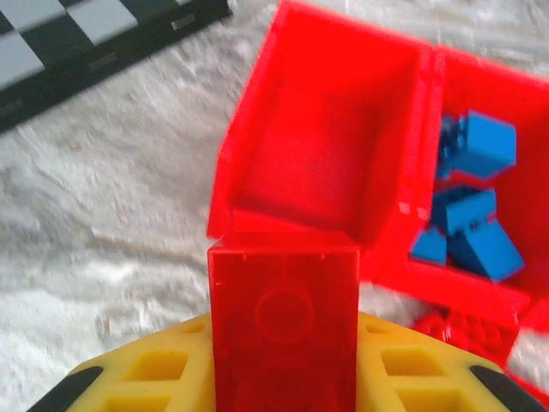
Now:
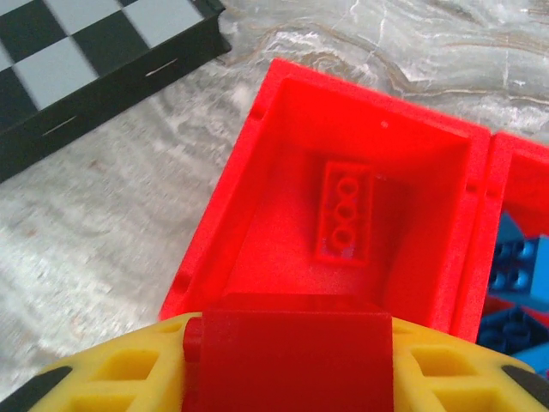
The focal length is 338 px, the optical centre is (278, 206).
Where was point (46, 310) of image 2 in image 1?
[95, 206]
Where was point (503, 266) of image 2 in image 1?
[448, 143]
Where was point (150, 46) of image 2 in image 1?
[178, 3]
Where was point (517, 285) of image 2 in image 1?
[459, 147]
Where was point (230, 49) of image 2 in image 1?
[231, 13]
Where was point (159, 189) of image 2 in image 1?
[184, 114]
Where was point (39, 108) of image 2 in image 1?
[91, 41]
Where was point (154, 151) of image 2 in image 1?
[178, 86]
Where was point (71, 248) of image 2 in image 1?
[113, 159]
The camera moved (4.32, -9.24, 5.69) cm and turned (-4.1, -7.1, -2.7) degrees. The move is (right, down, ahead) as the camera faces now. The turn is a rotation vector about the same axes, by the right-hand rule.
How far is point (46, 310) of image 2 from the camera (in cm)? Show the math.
Same point in image 1: (95, 206)
Lens distortion: small
With the camera's turn undone = (95, 206) rotated by (4.1, 7.1, 2.7) degrees = (146, 175)
Disparity in y = 175 - 310 = -135 px
Pixels from centre = 175 - 206 = -31 px
Depth = (focal length × move down - pixels from centre × move ahead) / disparity = (338 × (-9.24) - (-31) × 5.69) / (-135) = (-3123.12 - (-176.39)) / (-135) = -2946.73 / (-135) = 21.8 cm
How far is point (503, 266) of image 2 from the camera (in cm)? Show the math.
Same point in image 1: (448, 143)
Lens distortion: small
With the camera's turn undone = (448, 143) rotated by (4.1, 7.1, 2.7) degrees = (511, 122)
Disparity in y = 122 - 266 = -144 px
Pixels from centre = 122 - 206 = -84 px
Depth = (focal length × move down - pixels from centre × move ahead) / disparity = (338 × (-9.24) - (-84) × 5.69) / (-144) = (-3123.12 - (-477.96)) / (-144) = -2645.16 / (-144) = 18.4 cm
